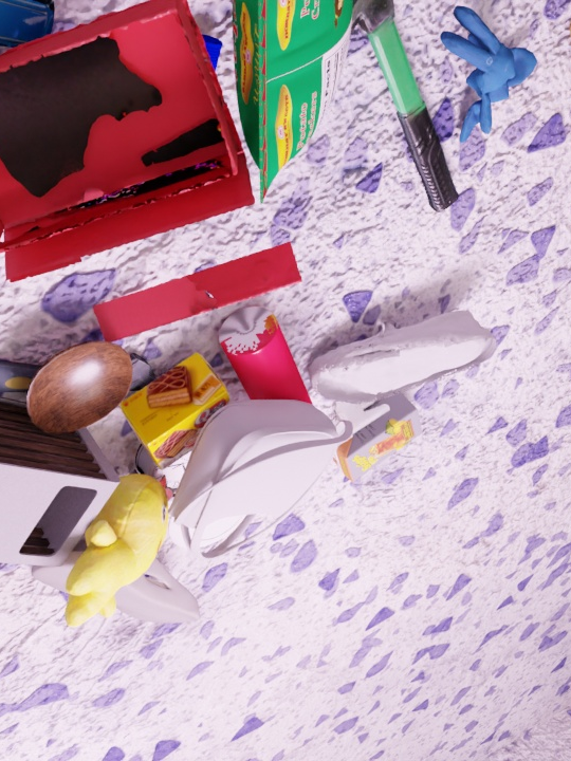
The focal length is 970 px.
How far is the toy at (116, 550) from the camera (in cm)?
104.7
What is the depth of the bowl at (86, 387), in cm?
95.8
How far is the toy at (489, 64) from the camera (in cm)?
100.3
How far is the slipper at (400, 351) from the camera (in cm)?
122.5
